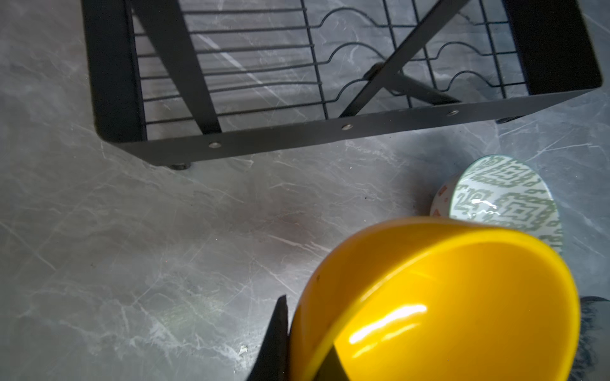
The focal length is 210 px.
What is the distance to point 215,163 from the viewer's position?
0.642 feet

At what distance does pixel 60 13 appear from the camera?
0.610 ft

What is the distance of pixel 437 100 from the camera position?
162 mm

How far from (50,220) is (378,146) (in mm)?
295

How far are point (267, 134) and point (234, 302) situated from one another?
0.138 metres

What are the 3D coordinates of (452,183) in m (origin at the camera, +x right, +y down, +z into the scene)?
(0.135, -0.003, 0.186)

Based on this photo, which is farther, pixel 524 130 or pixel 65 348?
pixel 524 130

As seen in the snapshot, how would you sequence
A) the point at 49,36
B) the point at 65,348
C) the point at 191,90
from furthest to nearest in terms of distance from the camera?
1. the point at 49,36
2. the point at 65,348
3. the point at 191,90

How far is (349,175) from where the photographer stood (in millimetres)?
219

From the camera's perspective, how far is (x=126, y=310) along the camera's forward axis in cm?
17.0

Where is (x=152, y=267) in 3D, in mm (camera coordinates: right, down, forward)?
(-120, 63, 177)

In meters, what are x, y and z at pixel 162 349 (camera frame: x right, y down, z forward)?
(-0.109, 0.123, 0.172)

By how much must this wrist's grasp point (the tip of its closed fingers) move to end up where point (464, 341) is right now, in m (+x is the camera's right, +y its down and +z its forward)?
(0.083, 0.021, 0.011)

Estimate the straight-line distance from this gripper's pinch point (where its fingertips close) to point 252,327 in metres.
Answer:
0.119

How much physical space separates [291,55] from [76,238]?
0.240m

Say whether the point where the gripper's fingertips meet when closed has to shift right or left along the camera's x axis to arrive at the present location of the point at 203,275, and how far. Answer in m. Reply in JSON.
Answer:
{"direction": "left", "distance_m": 0.080}

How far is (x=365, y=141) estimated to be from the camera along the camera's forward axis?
0.226m

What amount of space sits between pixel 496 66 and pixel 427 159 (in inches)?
6.13

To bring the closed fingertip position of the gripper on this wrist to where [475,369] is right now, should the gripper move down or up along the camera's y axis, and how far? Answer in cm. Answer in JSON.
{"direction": "down", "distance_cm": 3.1}

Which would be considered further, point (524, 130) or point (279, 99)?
point (524, 130)

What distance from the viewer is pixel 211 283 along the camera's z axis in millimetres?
184

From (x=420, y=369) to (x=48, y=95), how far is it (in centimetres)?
31.9

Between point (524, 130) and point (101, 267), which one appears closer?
point (101, 267)

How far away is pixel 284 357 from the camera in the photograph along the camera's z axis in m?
0.062

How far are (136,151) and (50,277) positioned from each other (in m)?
0.130

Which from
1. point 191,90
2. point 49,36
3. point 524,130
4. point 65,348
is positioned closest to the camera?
point 191,90

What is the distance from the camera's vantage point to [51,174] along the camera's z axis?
0.171 m
